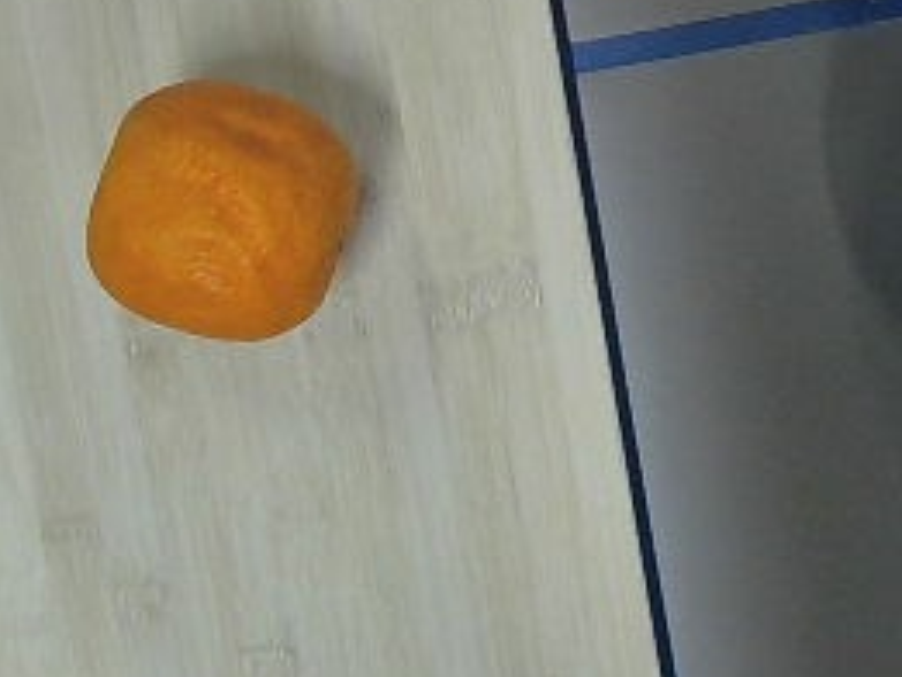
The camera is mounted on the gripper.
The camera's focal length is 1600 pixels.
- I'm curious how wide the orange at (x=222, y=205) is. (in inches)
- My estimate is 2.7 inches.
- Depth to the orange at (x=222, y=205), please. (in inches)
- 17.5 inches, roughly.
